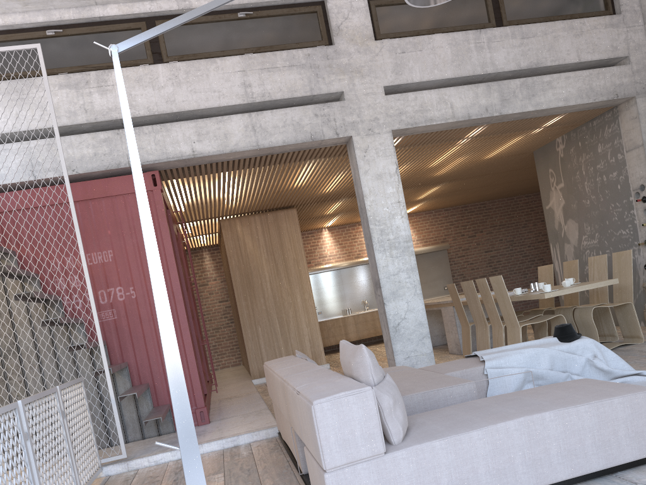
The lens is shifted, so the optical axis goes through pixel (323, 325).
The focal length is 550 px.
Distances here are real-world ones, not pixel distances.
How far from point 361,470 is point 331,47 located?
5.85m

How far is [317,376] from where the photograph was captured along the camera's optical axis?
11.9 feet

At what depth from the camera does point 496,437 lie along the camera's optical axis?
9.63ft

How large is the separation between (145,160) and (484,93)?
4407 millimetres

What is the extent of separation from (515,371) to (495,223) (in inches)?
466

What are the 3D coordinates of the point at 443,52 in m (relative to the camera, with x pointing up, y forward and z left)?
(3.54, 7.15, -1.55)

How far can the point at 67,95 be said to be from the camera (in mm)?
6317

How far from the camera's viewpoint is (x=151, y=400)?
6.48 metres

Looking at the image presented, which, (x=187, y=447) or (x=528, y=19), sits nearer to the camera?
(x=187, y=447)

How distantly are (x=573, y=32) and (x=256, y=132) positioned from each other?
180 inches

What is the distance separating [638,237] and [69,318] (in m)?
7.74

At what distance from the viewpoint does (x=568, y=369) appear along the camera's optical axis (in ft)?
16.8

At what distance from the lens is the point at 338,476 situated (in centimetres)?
277

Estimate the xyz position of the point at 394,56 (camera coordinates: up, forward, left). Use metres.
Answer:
(3.42, 7.03, -0.91)

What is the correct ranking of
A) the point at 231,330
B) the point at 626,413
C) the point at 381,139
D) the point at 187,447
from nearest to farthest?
the point at 187,447
the point at 626,413
the point at 381,139
the point at 231,330

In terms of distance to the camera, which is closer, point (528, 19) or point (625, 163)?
point (528, 19)

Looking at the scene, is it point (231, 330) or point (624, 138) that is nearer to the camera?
point (624, 138)

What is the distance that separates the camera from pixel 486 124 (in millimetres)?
7604

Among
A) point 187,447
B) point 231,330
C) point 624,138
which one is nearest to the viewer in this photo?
point 187,447

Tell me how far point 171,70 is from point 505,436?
19.0ft

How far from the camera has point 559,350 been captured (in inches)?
201

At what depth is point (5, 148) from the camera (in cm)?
620

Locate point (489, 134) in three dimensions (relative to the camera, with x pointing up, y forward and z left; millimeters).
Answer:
(2844, 8214, -2478)
